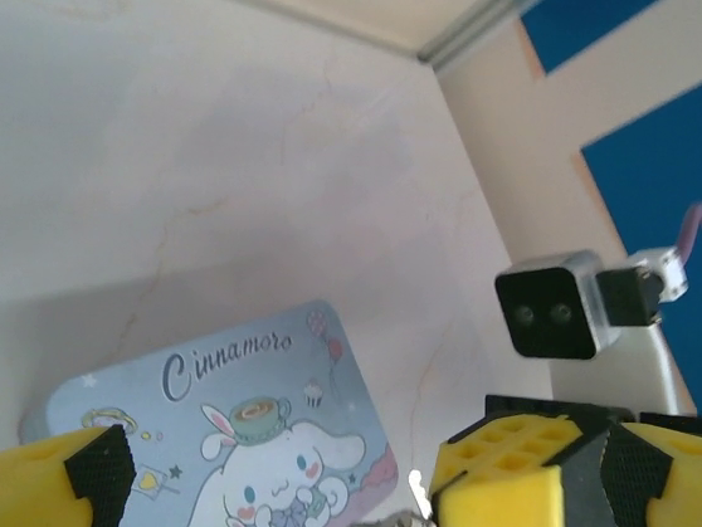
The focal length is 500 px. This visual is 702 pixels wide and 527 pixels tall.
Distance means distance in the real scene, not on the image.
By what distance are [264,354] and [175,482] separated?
0.079 m

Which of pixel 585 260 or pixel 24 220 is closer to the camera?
pixel 585 260

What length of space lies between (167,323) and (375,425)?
151mm

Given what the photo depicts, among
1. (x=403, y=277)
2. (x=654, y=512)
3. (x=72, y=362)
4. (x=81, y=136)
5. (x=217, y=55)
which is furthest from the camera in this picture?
(x=403, y=277)

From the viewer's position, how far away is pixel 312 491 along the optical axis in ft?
0.875

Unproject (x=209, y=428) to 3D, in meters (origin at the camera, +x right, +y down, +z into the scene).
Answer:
(-0.069, 0.081, 0.242)

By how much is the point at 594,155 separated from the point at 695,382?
0.303 m

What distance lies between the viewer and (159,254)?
1.116 feet

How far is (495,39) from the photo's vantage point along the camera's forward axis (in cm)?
71.2

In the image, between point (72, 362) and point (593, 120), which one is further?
point (593, 120)

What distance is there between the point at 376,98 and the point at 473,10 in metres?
0.231

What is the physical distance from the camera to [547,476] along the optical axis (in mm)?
148

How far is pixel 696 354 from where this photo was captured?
1.892 ft

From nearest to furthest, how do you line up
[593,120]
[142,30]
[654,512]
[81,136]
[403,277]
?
[654,512] → [81,136] → [142,30] → [403,277] → [593,120]

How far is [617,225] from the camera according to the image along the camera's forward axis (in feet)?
2.044

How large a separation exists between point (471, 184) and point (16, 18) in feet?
1.724

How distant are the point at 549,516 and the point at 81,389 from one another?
0.618 ft

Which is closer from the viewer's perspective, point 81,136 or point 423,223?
point 81,136

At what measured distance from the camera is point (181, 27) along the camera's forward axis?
431mm

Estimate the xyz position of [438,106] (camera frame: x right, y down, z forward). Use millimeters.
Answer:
(124, -224, 702)

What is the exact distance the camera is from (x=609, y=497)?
9.2 cm

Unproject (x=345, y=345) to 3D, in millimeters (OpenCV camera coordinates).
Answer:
(-4, 53, 320)

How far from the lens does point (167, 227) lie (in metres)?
0.352
